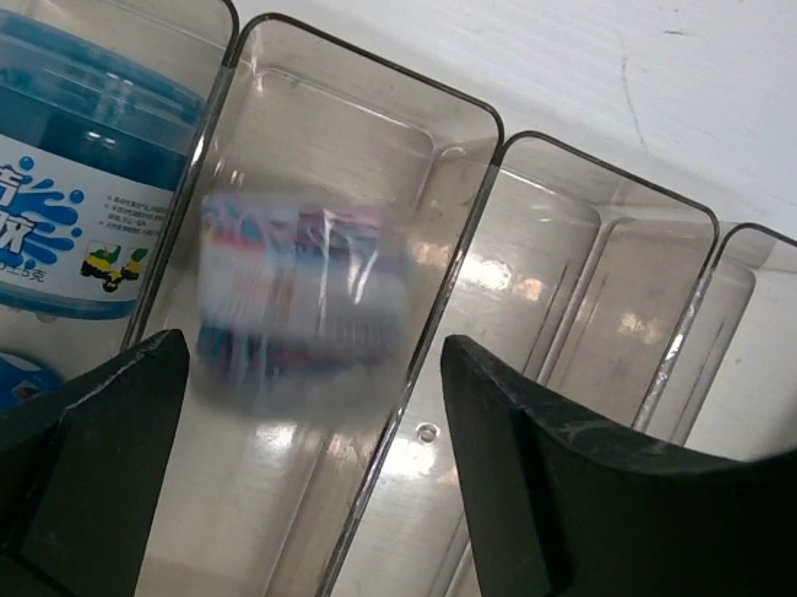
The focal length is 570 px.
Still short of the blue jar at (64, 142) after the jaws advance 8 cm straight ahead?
No

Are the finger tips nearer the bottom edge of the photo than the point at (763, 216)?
Yes

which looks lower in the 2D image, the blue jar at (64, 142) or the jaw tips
The jaw tips

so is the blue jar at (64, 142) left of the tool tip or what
Yes

